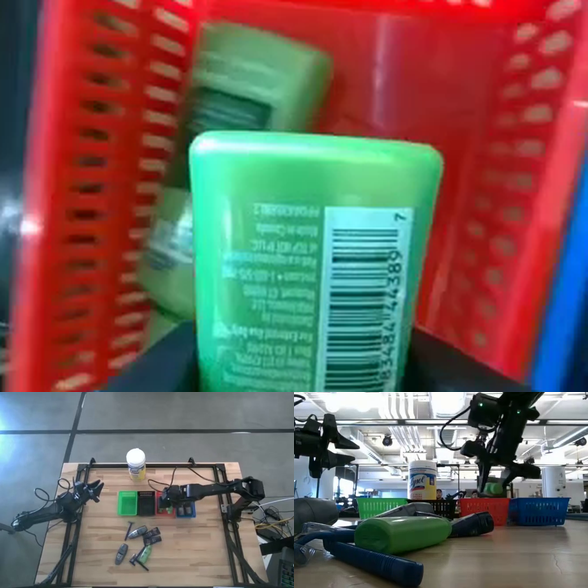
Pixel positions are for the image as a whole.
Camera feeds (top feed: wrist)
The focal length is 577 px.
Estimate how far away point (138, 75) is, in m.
0.16
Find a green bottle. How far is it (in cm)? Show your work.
Pixel: (301, 336)
Edges: (196, 350), (405, 355)
Apparent size = √((405 − 196)² + (355 − 350)²) = 209 px
Physical size ≈ 3.0 cm
Depth = focal length × physical size ÷ apparent size = 577 × 3.0 ÷ 209 = 8.3 cm
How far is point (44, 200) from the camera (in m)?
0.14
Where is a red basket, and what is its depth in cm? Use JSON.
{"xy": [532, 149], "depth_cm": 11.5}
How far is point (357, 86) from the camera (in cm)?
16.5
